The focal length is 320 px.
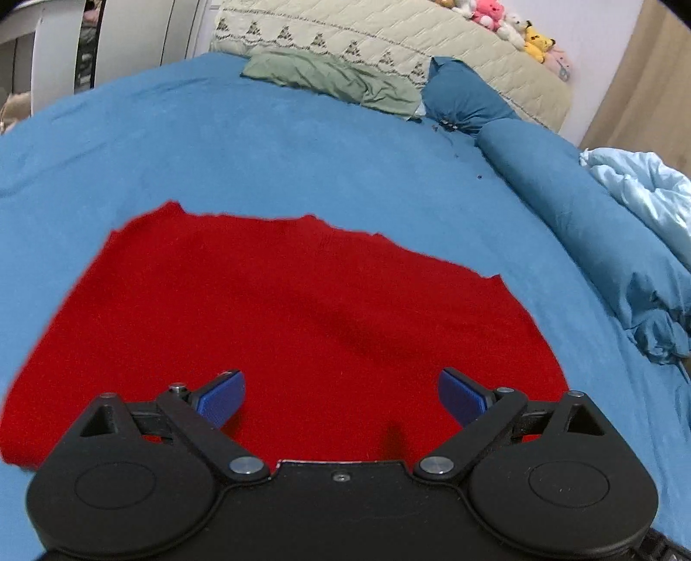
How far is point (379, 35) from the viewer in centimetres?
104.3

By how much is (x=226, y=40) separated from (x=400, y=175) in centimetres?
122.4

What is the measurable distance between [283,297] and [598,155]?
0.927 meters

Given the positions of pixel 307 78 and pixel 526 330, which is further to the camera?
pixel 307 78

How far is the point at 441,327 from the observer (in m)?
0.279

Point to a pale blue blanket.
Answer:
[638, 185]

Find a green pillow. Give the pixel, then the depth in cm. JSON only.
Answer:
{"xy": [332, 80], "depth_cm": 88.5}

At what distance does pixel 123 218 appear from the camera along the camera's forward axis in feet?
0.824

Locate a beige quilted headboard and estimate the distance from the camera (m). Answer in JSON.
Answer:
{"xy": [388, 39], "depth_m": 1.052}

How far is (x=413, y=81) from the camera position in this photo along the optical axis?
1174 millimetres

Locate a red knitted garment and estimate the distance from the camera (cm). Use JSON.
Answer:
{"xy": [284, 311], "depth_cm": 23.8}

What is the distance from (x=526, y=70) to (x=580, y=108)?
365 mm

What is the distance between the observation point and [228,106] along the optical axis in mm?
556

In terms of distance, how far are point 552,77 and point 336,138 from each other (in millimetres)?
1472

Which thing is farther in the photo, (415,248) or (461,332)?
(415,248)

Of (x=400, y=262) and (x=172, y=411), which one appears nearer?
(x=172, y=411)

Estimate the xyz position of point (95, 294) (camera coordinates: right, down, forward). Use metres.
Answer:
(-0.182, -0.003, 0.186)

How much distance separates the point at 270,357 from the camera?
0.675 feet

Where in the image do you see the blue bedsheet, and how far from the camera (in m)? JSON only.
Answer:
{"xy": [242, 146], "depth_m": 0.429}

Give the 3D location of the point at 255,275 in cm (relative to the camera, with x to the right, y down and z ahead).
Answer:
(-7.1, -1.9, 25.5)

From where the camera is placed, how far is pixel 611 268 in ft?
1.421

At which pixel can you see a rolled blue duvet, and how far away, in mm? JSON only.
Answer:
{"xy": [605, 241], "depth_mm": 455}

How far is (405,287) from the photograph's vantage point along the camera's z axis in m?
0.306
